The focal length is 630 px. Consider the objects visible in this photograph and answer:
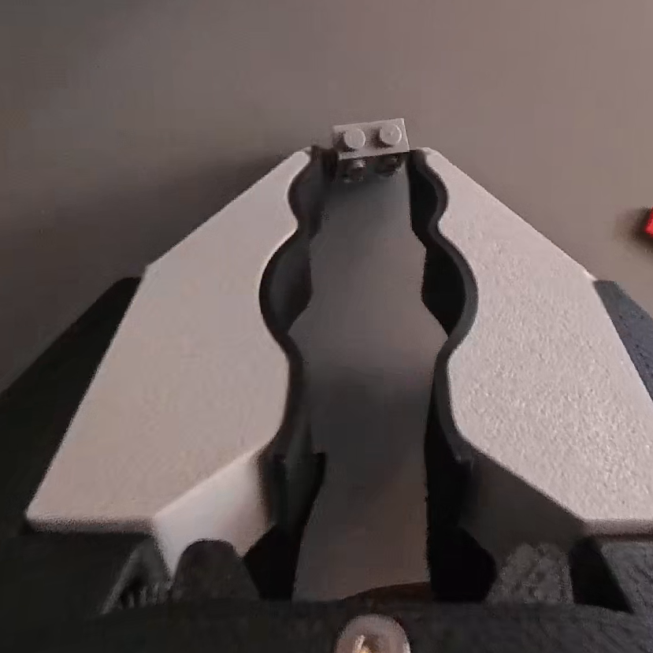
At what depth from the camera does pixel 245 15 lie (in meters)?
0.152

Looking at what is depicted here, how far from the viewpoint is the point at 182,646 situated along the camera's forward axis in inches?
2.24

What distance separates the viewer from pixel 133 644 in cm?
5.7

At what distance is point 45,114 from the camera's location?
149 millimetres

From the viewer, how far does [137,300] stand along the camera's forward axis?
0.093 meters

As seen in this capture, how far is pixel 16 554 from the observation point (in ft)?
0.222

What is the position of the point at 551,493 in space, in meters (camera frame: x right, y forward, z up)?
(0.024, 0.069, -0.017)

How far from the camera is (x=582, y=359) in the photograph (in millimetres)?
83

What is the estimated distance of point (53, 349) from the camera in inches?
3.42

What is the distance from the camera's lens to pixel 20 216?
0.488ft
